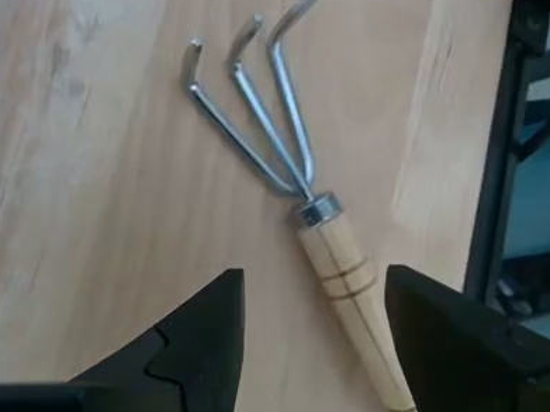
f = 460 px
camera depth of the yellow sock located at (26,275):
Not visible.
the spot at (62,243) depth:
0.115 meters.
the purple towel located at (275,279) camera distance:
No purple towel in view.
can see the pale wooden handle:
Yes.
